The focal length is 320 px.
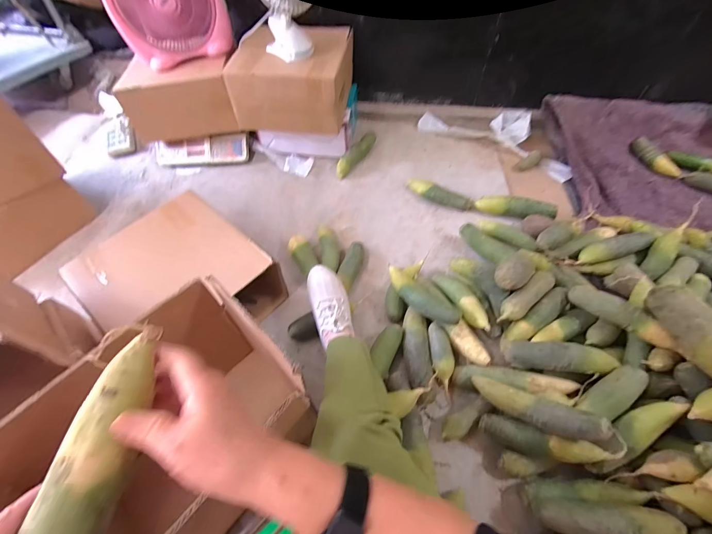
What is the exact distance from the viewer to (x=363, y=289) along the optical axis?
0.920 meters

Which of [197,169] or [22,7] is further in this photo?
[22,7]

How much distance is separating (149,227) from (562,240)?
1.091m

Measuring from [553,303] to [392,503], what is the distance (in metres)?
0.716

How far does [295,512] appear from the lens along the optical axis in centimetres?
21.7

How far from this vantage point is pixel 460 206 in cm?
107.2

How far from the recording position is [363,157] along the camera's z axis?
119.7 centimetres

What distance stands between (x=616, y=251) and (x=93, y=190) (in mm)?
1687

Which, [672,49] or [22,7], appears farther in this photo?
[22,7]

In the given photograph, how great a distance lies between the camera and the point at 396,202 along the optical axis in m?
1.107

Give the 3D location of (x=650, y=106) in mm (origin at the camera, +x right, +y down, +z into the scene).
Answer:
(1125, -615, 1225)

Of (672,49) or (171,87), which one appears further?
(672,49)

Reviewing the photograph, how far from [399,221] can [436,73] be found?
770 mm

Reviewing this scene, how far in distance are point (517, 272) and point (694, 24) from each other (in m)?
1.189

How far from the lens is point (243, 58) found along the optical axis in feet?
3.258

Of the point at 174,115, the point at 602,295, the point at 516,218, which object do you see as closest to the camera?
the point at 602,295

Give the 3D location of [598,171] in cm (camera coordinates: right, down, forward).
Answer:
(85.3, -33.6, 112.9)

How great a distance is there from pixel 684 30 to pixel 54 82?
272.5 cm

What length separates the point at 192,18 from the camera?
1.015 metres

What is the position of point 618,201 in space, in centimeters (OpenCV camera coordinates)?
(89.4, -22.3, 109.0)

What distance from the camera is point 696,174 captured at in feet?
3.586

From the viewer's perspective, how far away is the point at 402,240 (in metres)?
1.007

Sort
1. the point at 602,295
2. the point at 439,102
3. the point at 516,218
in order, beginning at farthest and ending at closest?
the point at 439,102
the point at 516,218
the point at 602,295
